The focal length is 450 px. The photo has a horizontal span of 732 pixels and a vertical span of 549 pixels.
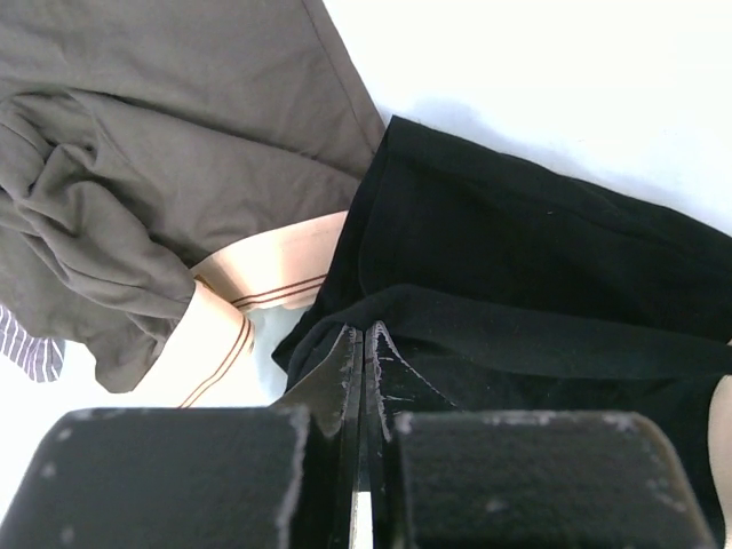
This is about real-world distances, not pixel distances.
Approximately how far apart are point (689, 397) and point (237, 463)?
0.224m

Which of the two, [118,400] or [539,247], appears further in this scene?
[118,400]

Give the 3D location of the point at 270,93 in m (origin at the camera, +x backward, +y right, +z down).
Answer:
(-0.201, -0.044, -0.082)

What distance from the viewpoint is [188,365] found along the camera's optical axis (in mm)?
228

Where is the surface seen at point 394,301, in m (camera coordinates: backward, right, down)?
(-0.170, 0.010, 0.010)

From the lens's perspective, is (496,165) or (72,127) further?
(72,127)

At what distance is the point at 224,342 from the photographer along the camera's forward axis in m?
0.217

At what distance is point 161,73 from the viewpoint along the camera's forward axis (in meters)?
0.204

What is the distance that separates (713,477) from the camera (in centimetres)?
19.0

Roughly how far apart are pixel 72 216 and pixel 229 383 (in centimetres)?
12.5

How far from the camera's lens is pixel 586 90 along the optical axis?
18.2 cm

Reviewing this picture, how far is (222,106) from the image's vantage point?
0.673ft

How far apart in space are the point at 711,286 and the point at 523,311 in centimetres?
8.2

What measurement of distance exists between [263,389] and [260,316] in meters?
0.049

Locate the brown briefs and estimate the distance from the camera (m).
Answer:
[172,149], 0.209 m

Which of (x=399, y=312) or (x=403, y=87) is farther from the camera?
(x=403, y=87)

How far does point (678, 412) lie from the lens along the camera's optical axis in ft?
0.636

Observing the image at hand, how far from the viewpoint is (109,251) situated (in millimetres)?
211
